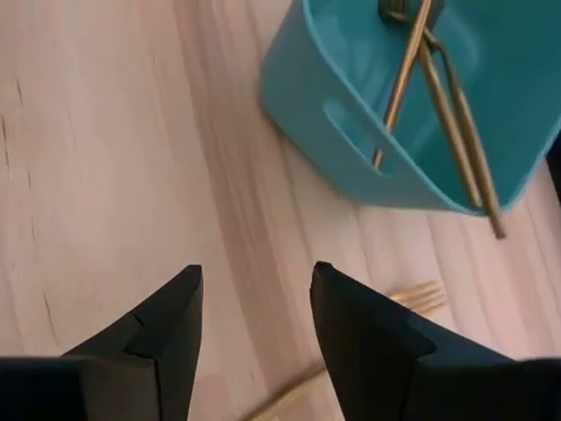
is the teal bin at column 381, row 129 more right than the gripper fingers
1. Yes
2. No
1. Yes
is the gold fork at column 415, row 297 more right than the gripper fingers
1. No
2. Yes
2. Yes
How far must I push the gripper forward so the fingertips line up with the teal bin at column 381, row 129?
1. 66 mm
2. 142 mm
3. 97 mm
1. 66 mm
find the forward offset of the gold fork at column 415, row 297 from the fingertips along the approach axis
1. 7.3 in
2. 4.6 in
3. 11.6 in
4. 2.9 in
2. 4.6 in
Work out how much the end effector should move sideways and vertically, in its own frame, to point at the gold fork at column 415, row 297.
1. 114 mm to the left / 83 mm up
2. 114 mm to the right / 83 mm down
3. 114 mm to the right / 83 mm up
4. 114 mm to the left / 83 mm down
2. 114 mm to the right / 83 mm down
